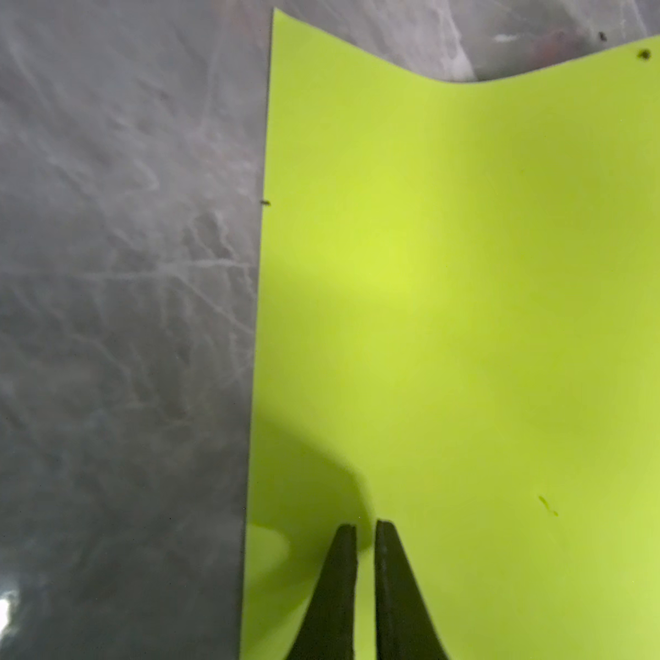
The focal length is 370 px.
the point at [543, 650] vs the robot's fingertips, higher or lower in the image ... Lower
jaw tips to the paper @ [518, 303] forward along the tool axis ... 3.4 cm
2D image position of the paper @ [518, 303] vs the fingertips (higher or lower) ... Higher
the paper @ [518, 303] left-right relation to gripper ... Right
